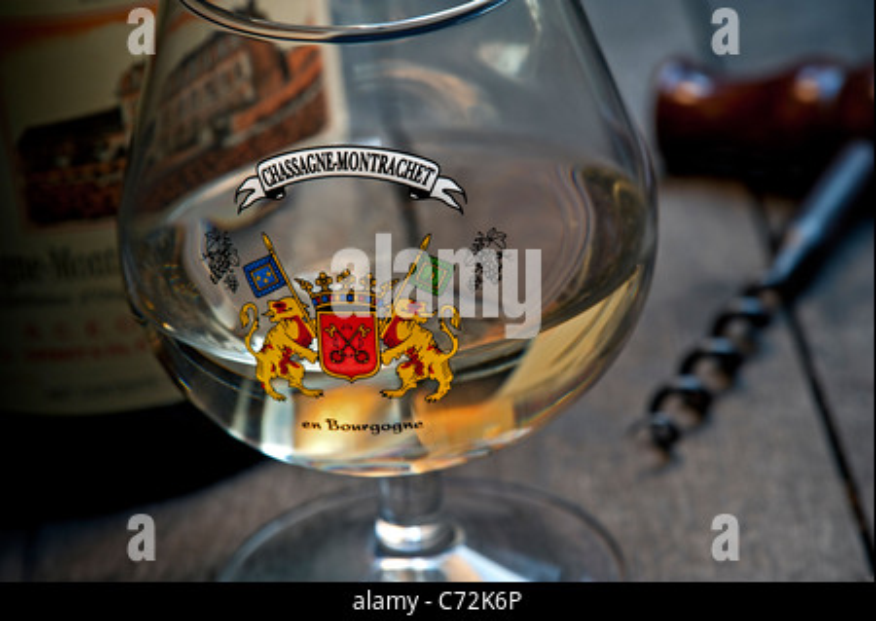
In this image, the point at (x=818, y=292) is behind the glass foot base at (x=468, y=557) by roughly 0.051m.
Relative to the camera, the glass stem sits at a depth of 0.293m.
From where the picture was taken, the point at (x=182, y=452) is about 0.315m away.
